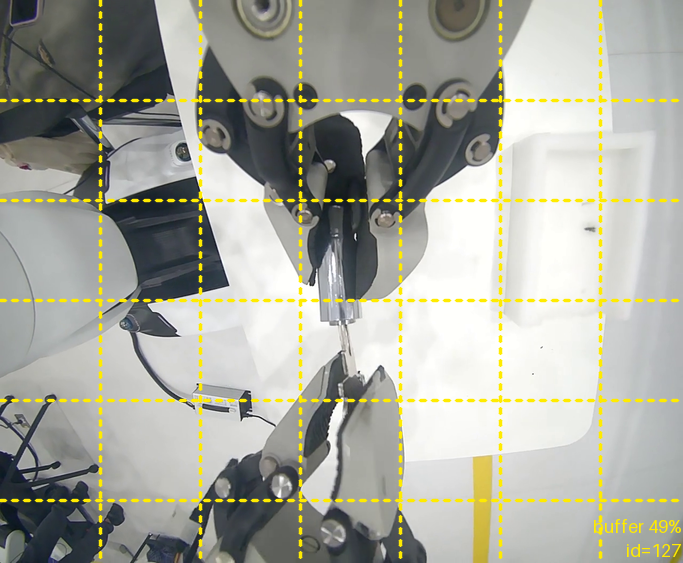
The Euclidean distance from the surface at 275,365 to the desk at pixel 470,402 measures 36.0 cm.
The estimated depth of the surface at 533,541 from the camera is 147.9 cm.
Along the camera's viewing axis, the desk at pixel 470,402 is 45.3 cm out.
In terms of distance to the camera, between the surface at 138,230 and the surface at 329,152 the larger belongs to the surface at 138,230.
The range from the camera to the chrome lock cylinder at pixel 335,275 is 10.7 cm.
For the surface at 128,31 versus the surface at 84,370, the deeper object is the surface at 84,370.
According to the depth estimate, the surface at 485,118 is 6.5 cm from the camera.
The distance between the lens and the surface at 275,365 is 46.1 cm.
